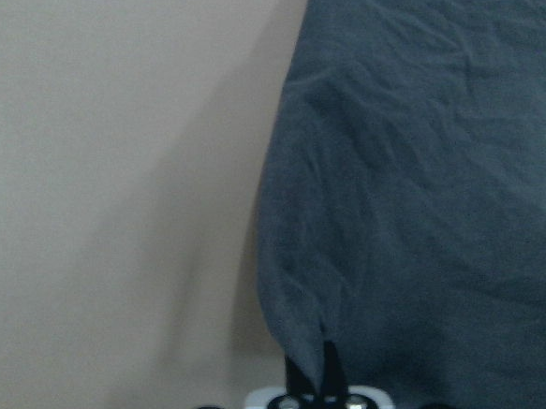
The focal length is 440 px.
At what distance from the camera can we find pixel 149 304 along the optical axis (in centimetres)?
15.4

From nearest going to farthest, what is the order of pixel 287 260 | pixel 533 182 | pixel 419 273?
pixel 287 260 < pixel 419 273 < pixel 533 182

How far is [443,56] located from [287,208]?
0.12 m

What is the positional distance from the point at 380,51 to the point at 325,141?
0.06 metres

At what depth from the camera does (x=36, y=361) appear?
0.458ft

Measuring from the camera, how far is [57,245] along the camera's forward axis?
0.477 feet

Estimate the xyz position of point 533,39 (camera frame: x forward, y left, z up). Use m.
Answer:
(0.233, -0.140, 0.089)

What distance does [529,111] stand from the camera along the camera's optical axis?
221mm

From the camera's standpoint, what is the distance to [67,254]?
0.480 feet

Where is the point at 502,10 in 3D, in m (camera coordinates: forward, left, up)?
(0.230, -0.122, 0.103)

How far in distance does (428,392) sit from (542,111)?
153mm

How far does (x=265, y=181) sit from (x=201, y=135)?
0.100 feet

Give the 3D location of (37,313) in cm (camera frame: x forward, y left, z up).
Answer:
(14.1, 7.6, -3.5)

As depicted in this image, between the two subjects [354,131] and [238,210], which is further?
[354,131]

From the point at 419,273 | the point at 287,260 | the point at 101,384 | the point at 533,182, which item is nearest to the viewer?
the point at 101,384

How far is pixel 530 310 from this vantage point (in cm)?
19.3

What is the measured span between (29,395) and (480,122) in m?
0.22

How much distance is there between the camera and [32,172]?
0.14 metres

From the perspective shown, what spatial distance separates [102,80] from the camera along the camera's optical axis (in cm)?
15.5

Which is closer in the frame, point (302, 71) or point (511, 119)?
point (302, 71)

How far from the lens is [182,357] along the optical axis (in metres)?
0.16

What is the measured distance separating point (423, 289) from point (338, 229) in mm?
45
